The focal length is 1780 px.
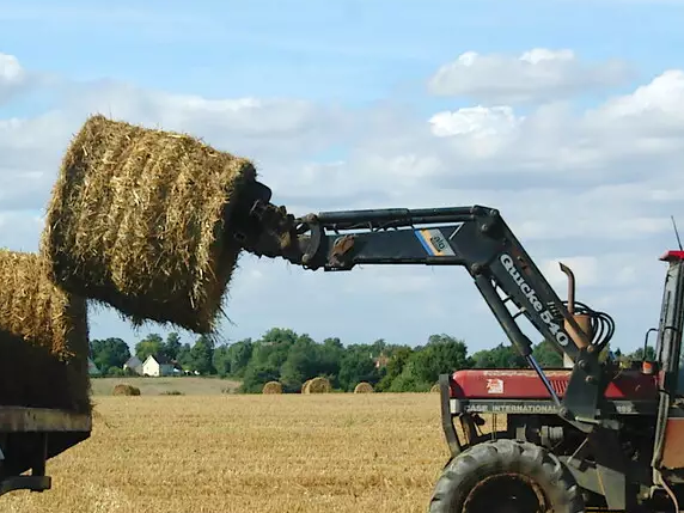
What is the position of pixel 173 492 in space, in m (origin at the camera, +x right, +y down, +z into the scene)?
(-1.71, 2.40, 18.00)

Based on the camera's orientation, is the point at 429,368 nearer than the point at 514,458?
No

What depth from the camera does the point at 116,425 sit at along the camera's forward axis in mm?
32708

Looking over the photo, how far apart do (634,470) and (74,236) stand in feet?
13.4

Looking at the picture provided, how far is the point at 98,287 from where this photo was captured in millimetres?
10796

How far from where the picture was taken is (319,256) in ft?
38.1

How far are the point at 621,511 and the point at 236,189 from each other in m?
3.41

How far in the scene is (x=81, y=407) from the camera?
13.0m

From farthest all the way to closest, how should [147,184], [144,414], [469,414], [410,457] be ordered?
1. [144,414]
2. [410,457]
3. [469,414]
4. [147,184]

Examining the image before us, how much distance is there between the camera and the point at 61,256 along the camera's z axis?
10645 mm

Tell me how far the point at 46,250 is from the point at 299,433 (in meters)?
19.4

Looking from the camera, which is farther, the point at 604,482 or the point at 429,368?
the point at 429,368

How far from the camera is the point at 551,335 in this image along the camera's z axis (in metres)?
11.9

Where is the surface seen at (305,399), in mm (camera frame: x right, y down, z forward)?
(-1069, 4168, 51697)

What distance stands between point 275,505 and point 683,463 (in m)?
5.58

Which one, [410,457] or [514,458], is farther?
[410,457]

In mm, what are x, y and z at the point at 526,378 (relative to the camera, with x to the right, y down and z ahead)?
(1233, 820, 12087)

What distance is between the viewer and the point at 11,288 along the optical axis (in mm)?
11669

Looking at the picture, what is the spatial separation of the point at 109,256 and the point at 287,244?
1312 mm

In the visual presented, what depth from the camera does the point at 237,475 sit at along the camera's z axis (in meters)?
20.0

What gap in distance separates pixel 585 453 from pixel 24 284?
3887 millimetres

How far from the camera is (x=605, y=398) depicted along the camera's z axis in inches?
463

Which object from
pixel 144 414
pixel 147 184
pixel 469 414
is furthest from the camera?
pixel 144 414
